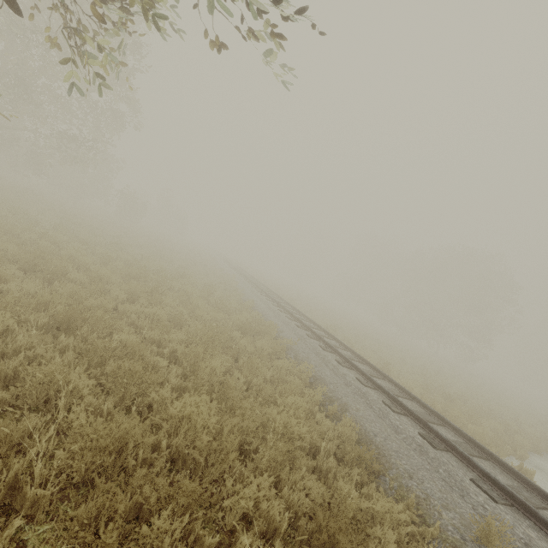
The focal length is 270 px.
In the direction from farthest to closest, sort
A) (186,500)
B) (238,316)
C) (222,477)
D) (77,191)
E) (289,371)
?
(77,191)
(238,316)
(289,371)
(222,477)
(186,500)

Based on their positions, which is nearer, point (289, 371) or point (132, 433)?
point (132, 433)

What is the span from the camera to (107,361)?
4754 mm

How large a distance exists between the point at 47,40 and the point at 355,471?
7729 mm

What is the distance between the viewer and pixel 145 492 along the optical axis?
2789 millimetres

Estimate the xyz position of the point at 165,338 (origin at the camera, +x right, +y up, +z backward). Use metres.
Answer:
(-2.50, -1.49, -6.33)

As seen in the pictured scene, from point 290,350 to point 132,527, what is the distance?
733 cm

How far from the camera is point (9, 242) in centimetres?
804

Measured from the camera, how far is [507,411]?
15.8m

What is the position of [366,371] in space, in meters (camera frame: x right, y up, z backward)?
(3.40, -3.56, -10.03)

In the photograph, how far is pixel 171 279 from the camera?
11.6 m

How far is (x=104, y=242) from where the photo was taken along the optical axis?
13648 millimetres

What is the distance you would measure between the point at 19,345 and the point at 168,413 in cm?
249

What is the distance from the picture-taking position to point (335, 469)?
14.8ft

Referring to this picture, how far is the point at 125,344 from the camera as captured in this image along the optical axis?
209 inches

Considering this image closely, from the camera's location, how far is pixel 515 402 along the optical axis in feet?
79.7

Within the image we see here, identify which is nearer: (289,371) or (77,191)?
(289,371)

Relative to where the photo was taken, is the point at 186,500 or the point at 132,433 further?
the point at 132,433

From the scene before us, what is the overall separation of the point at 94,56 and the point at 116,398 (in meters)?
4.79

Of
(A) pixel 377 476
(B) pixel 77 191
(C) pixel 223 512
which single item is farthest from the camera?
(B) pixel 77 191
